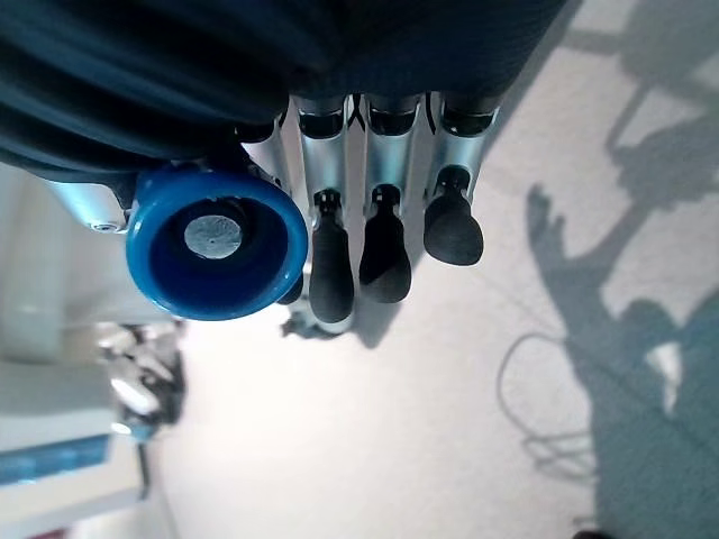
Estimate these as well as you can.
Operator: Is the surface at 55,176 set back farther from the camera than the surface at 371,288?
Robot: no
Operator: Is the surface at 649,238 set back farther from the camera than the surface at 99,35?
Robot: yes
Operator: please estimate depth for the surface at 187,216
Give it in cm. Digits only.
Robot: 7.4
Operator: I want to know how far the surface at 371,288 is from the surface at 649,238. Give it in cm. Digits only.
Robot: 27.3
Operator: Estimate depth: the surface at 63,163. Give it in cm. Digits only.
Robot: 7.3
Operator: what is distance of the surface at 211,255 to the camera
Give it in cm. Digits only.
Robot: 7.7
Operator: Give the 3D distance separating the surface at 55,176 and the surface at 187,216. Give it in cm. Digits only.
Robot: 2.8
